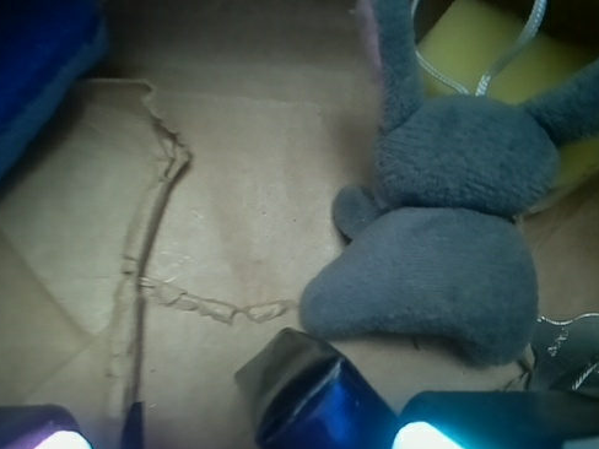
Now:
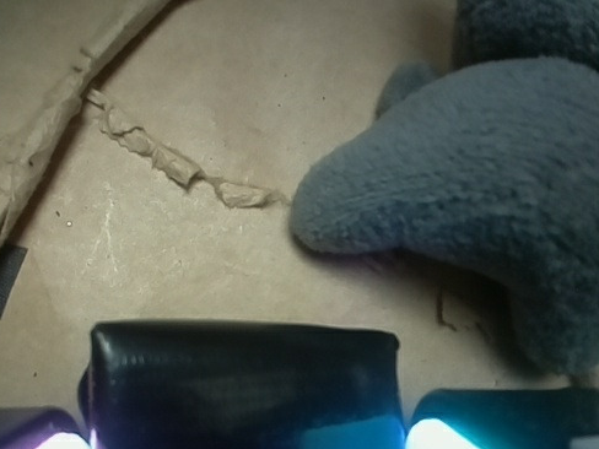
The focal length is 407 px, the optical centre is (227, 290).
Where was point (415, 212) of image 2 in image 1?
[383, 321]
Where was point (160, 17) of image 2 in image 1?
[162, 203]
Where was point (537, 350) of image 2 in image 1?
[480, 358]
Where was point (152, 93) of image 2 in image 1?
[181, 264]
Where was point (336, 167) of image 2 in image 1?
[326, 295]
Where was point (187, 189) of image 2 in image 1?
[230, 323]
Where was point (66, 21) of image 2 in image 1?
[98, 230]
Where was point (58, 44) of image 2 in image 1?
[101, 251]
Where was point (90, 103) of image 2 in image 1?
[143, 287]
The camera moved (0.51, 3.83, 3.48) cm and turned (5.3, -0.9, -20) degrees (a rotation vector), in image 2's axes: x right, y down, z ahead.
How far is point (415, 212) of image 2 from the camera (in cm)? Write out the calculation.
In image 1: (383, 321)
Lens distortion: small
Without the rotation = (383, 321) rotated by (-5.3, 0.9, 20) degrees = (366, 413)
Parallax in y = 413 - 212 = 201 px
Pixels from centre = 413 - 290 = 123 px
Depth = (focal length × move down - pixels from centre × move ahead) / parallax = (407 × 3.83 - 123 × 3.48) / 201 = (1558.81 - 428.04) / 201 = 1130.77 / 201 = 5.6 cm
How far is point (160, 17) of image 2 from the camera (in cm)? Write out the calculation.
In image 1: (162, 203)
Lens distortion: too large to triangulate
Depth ≈ 8.1 cm
